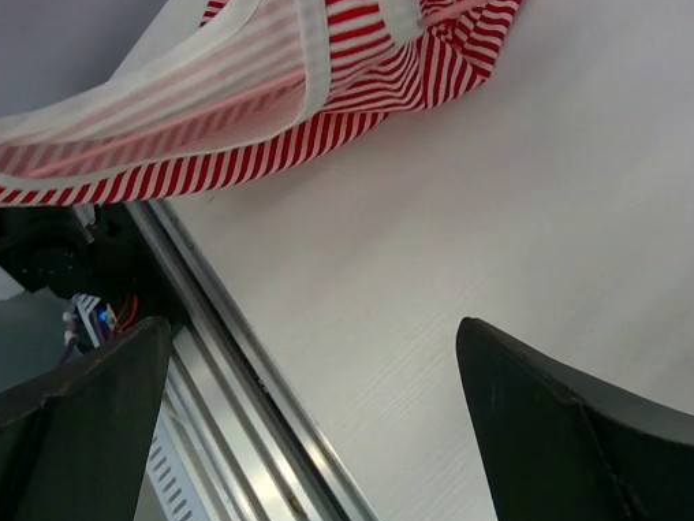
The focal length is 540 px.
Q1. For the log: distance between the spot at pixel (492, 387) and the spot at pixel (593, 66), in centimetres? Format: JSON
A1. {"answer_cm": 32.3}

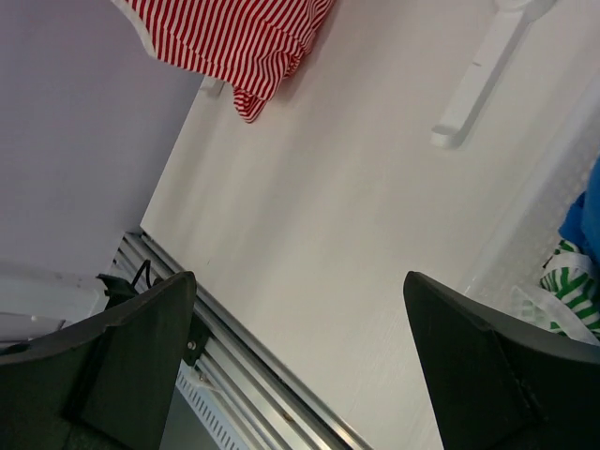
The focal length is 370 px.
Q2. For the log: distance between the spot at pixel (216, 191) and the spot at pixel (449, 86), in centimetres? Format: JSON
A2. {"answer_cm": 42.4}

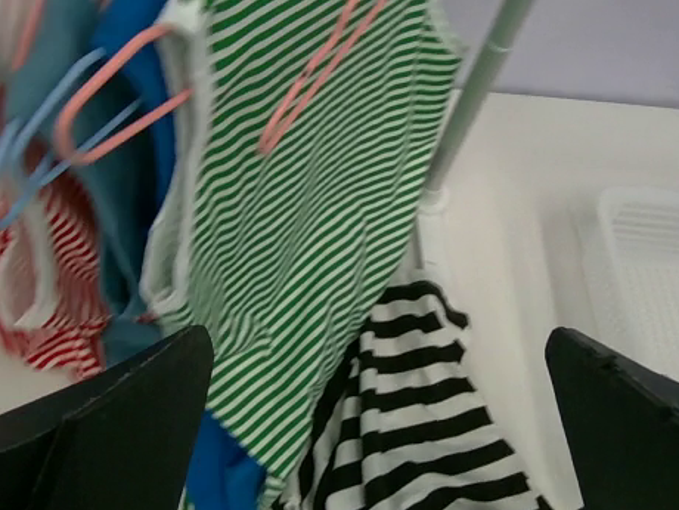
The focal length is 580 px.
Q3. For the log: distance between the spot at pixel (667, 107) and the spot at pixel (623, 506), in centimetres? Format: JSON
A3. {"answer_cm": 95.1}

